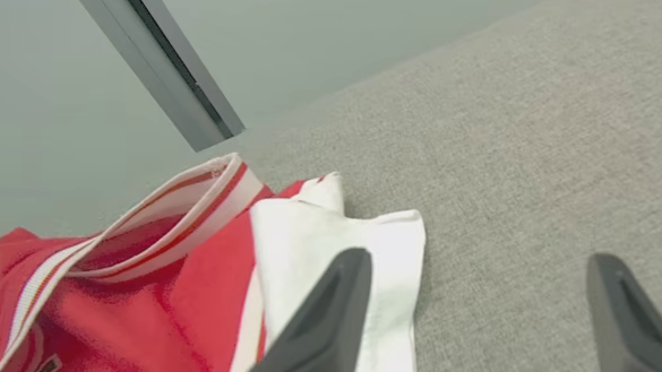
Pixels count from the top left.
pixel x=118, y=113 camera range	70 cm.
depth at pixel x=198, y=68	69 cm.
how much farther pixel x=234, y=11 is than pixel x=221, y=224	41 cm.
pixel x=603, y=305 depth estimate	8 cm.
pixel x=576, y=27 distance from lens	31 cm.
pixel x=445, y=121 observed depth	28 cm.
